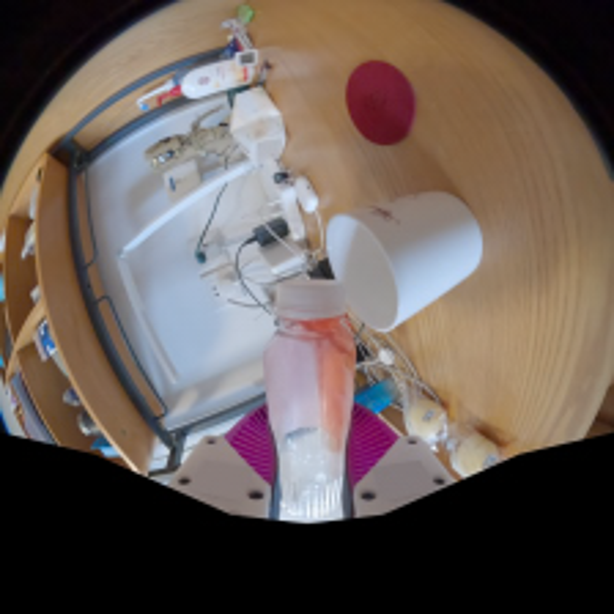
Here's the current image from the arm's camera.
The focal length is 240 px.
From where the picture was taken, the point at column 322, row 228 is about 37.6 cm away.
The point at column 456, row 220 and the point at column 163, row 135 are 69.8 cm apart.
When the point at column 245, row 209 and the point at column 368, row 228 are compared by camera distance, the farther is the point at column 245, row 209.
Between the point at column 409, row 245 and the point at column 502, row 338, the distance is 11.8 cm.
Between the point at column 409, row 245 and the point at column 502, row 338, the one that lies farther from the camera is the point at column 502, row 338.
